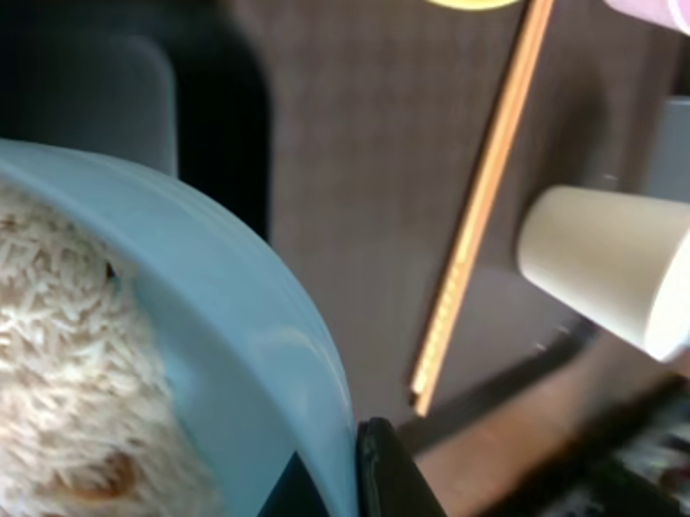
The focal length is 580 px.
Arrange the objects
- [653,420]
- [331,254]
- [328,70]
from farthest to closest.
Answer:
1. [653,420]
2. [331,254]
3. [328,70]

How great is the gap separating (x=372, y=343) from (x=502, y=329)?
0.11 metres

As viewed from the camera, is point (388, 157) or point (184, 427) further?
point (388, 157)

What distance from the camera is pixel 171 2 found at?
16.5cm

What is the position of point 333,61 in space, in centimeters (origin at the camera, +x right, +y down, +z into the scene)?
(-0.4, -7.2, 20.8)

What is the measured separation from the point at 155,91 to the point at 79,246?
0.09 m

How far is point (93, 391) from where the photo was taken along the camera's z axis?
4.09 inches

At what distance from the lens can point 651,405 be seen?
57.7 centimetres

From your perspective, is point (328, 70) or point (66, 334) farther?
point (328, 70)

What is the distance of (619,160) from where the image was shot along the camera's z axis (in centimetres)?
36.6

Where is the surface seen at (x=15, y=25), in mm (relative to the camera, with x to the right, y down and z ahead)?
(-84, -59, 144)

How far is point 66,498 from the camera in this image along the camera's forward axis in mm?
109

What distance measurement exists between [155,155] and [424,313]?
0.532 ft

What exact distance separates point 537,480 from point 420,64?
1.179 ft

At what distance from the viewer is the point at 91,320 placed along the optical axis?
0.334 feet

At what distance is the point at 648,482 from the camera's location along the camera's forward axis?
46.5 cm

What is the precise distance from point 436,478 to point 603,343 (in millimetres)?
185

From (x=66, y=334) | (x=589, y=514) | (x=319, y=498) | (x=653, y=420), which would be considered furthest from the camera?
(x=653, y=420)

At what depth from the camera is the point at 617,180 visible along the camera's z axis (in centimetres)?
37.3

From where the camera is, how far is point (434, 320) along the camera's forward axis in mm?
297

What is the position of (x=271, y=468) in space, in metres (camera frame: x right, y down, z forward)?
(-0.014, 0.040, 0.110)

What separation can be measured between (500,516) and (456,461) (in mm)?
109

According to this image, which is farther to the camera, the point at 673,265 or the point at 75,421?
the point at 673,265
